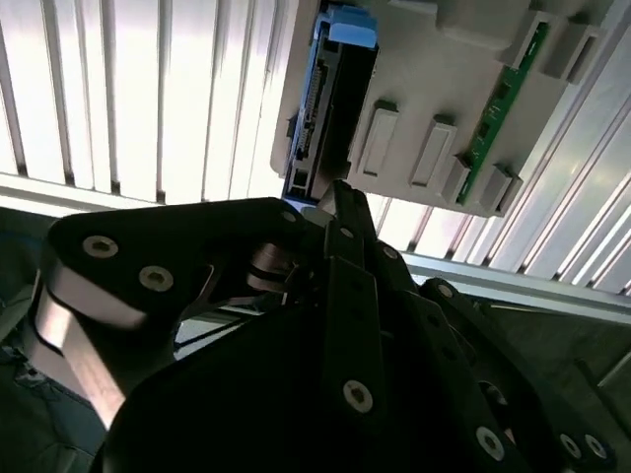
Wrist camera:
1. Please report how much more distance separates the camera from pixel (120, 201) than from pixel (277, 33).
approx. 7.4 cm
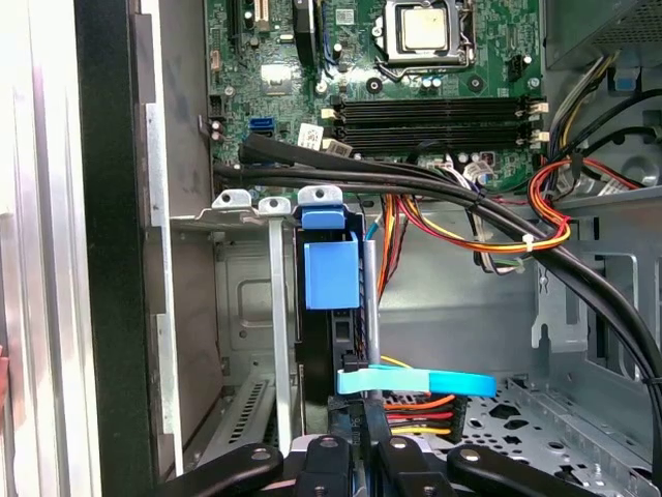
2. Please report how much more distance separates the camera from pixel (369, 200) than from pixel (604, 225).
approx. 6.2 cm
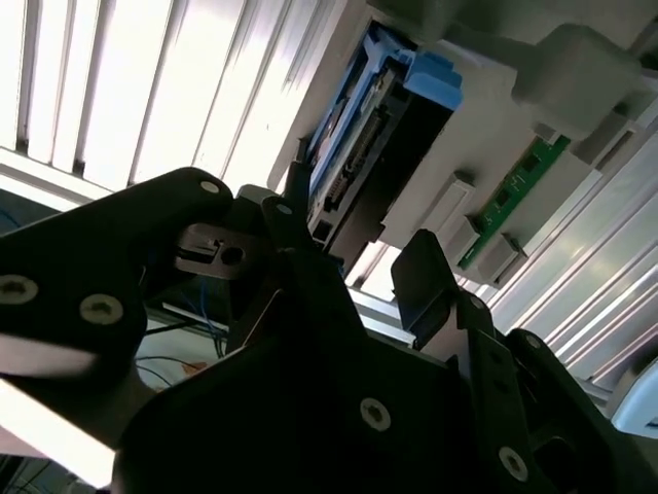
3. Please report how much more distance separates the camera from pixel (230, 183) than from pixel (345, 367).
approx. 23.9 cm
